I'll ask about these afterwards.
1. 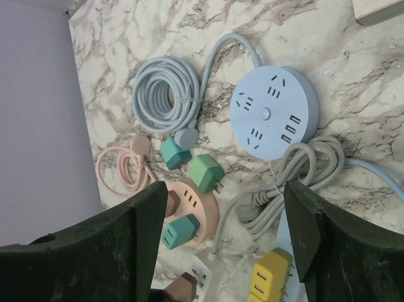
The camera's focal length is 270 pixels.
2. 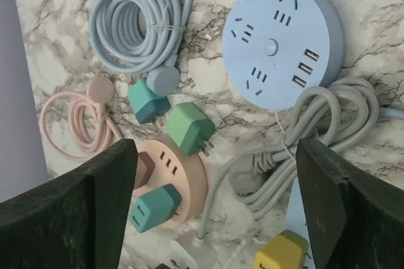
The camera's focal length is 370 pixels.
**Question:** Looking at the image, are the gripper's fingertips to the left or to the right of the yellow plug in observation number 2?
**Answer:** left

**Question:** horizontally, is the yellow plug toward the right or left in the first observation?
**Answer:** right

